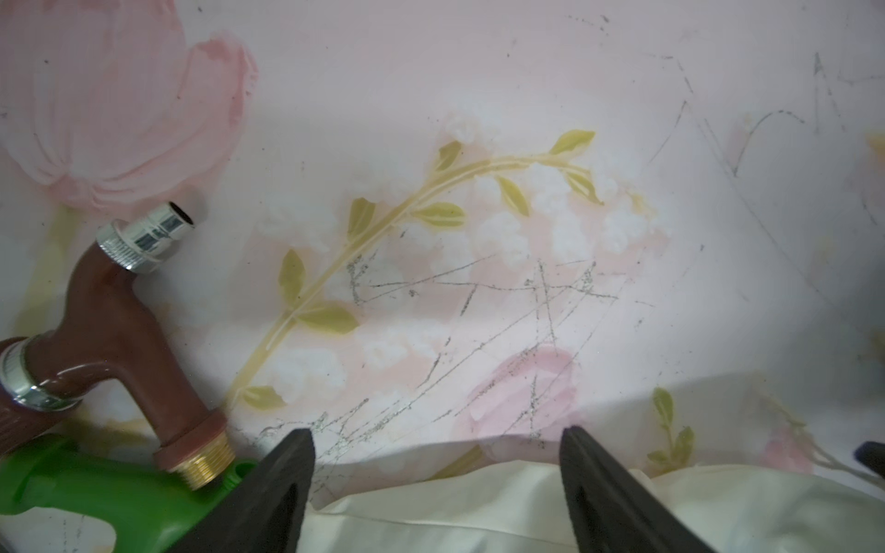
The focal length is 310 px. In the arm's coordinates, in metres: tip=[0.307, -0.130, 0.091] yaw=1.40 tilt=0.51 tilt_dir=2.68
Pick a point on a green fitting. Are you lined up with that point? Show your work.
Green fitting: at (143, 500)
Spot straight below the gripper: (415, 369)
Error right in the image ≈ -0.118 m
Error up in the image ≈ -0.040 m
Image right, in the arm's axes = (cos(yaw), sin(yaw)) = (cos(1.40), sin(1.40)) = (0.170, 0.985)
Image up, in the arm's axes = (-sin(yaw), cos(yaw)) = (-0.985, 0.170)
Move = error right · image right + error up · image up = -0.118 · (0.170, 0.985) + (-0.040) · (-0.985, 0.170) = (0.019, -0.123) m
Goal = tip + move = (0.307, -0.130) + (0.019, -0.123) = (0.326, -0.253) m
Distance to move = √(0.019² + (-0.123)²) = 0.124 m
Lined up (within 0.02 m)? 0.124 ≥ 0.02, so no
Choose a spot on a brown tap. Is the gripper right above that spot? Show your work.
Brown tap: at (106, 342)
Spot straight below the gripper: (415, 369)
Error right in the image ≈ -0.130 m
Error up in the image ≈ 0.023 m
Image right, in the arm's axes = (cos(yaw), sin(yaw)) = (cos(1.40), sin(1.40)) = (0.170, 0.985)
Image up, in the arm's axes = (-sin(yaw), cos(yaw)) = (-0.985, 0.170)
Move = error right · image right + error up · image up = -0.130 · (0.170, 0.985) + 0.023 · (-0.985, 0.170) = (-0.045, -0.124) m
Goal = tip + move = (0.307, -0.130) + (-0.045, -0.124) = (0.262, -0.254) m
Distance to move = √((-0.045)² + (-0.124)²) = 0.132 m
Lined up (within 0.02 m)? 0.132 ≥ 0.02, so no
